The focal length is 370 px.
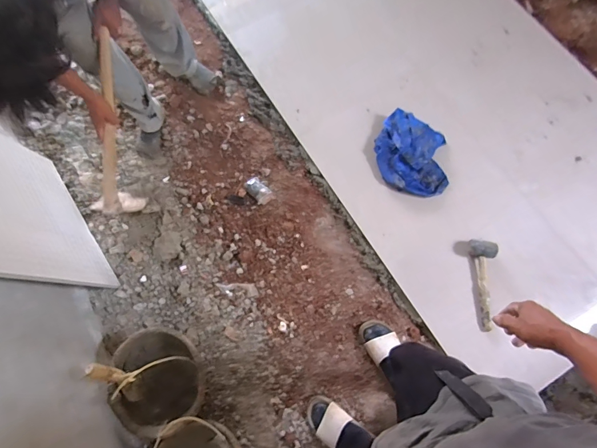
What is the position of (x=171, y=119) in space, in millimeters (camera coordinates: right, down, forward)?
(-519, -429, 1523)

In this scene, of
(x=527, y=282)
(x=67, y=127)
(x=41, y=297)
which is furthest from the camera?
(x=67, y=127)

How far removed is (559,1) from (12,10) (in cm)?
209.9

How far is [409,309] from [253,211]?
0.657 meters

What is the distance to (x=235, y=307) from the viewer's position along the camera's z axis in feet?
4.260

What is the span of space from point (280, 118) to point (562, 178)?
1.096m

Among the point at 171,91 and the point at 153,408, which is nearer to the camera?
the point at 153,408

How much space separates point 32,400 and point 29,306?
280mm

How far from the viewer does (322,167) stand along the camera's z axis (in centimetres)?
145.6

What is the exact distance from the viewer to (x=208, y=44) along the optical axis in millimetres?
1639

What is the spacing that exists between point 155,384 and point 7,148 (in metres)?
0.877

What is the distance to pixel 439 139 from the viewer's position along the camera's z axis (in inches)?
56.01

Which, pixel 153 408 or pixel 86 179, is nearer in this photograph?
pixel 153 408

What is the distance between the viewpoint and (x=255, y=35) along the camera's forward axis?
5.429 ft

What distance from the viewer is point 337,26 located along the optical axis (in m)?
1.605

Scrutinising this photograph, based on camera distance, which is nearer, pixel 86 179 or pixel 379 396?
pixel 379 396

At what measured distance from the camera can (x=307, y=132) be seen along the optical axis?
4.900 ft

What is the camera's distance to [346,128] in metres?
1.476

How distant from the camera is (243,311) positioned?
1294mm

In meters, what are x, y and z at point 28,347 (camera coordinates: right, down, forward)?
(-0.628, 0.288, 0.866)

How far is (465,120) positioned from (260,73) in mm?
855

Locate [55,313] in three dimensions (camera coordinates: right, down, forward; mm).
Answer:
(-686, 252, 1049)

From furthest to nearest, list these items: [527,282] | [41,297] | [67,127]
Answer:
1. [67,127]
2. [527,282]
3. [41,297]
